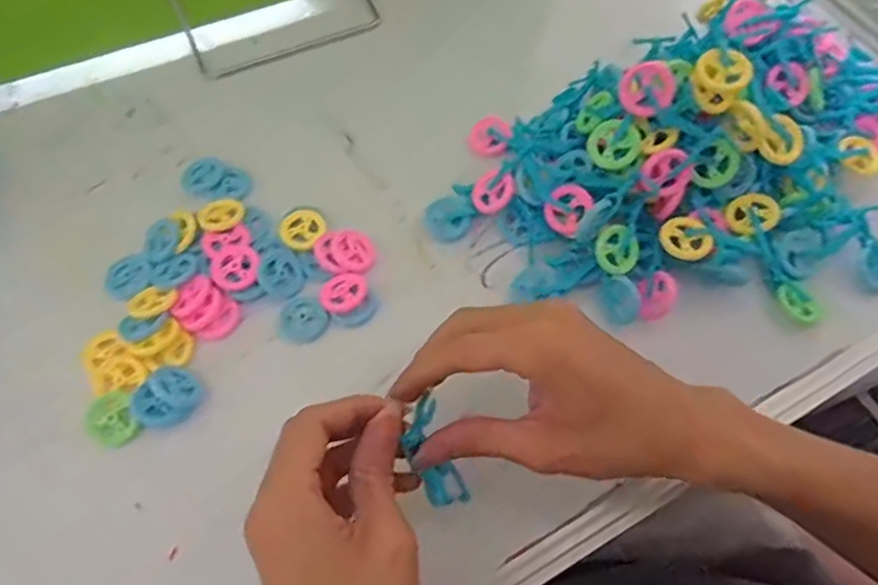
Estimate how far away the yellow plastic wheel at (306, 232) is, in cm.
40.7
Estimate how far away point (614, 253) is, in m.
0.371
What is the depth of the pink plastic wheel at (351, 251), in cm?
39.5
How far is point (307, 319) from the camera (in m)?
0.377
